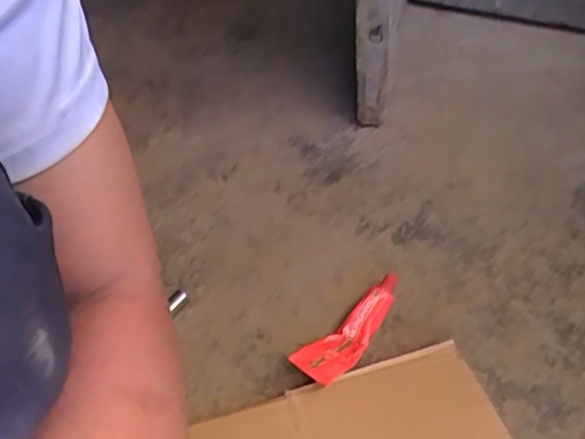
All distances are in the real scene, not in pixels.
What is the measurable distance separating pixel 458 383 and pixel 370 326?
0.347 feet

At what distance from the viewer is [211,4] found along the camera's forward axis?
122.9 cm

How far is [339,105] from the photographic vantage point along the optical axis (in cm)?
92.5

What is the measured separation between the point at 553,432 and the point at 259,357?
0.255 meters

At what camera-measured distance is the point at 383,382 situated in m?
0.521

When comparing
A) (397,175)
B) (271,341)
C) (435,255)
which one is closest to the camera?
(271,341)

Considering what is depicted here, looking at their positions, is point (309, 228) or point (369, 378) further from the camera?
point (309, 228)

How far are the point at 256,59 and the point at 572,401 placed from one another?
2.503 ft

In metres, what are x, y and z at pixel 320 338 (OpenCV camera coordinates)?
(0.026, 0.111, 0.581)

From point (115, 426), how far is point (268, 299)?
14.47 inches

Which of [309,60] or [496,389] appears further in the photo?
[309,60]

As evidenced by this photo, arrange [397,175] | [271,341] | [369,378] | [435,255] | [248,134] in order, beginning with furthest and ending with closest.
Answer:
1. [248,134]
2. [397,175]
3. [435,255]
4. [271,341]
5. [369,378]

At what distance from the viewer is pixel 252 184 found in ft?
2.576

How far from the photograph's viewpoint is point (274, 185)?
0.777 metres

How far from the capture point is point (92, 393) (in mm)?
268

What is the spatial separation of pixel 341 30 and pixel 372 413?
710 mm

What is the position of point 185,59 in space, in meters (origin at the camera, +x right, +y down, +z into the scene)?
(-0.193, -0.289, 1.120)

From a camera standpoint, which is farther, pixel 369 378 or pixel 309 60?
pixel 309 60

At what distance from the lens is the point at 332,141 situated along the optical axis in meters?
0.838

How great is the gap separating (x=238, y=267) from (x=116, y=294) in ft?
1.213

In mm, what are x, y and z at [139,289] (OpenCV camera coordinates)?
(-77, 35, 312)

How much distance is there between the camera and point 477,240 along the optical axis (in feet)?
2.272

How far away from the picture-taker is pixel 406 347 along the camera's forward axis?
0.578m
